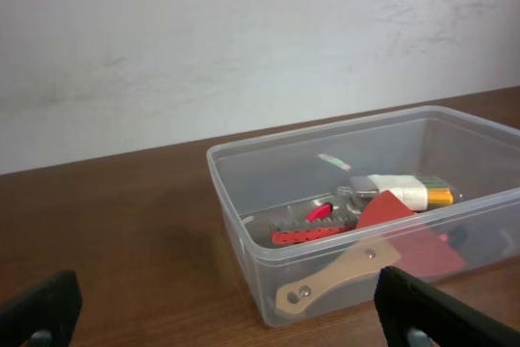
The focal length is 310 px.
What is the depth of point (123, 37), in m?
0.523
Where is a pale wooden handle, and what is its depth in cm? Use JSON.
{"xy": [371, 254], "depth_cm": 23.1}
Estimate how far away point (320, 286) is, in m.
0.238
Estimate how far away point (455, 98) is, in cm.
71.5
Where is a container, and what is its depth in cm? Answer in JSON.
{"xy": [429, 140], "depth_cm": 41.5}
